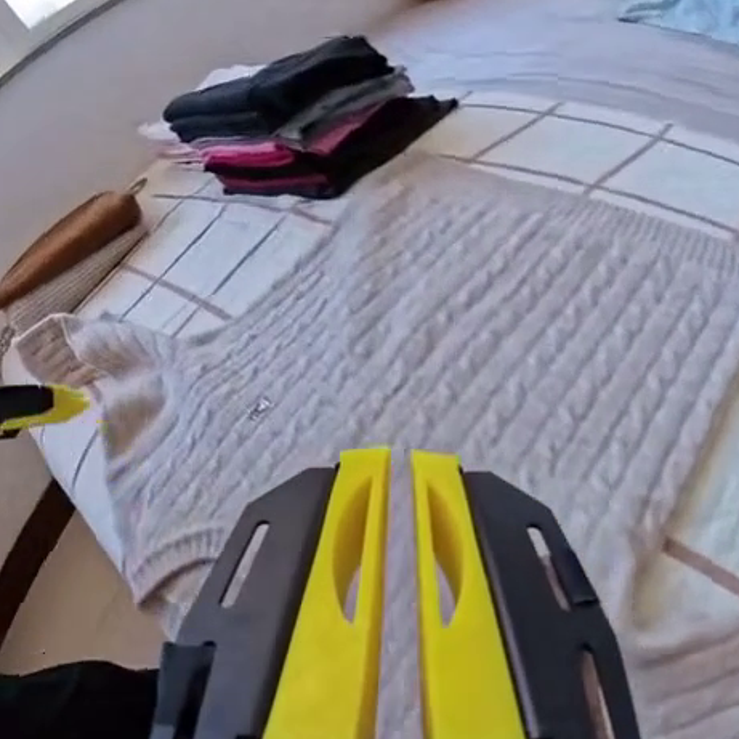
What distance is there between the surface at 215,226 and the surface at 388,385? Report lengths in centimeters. 52.6 cm
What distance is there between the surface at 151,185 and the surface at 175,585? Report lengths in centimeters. 108.8 cm
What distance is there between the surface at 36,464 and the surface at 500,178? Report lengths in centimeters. 156.0 cm
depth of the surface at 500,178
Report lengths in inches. 20.2 in
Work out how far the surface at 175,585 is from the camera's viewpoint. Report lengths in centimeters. 32.2 cm
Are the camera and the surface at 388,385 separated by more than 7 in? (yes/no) yes
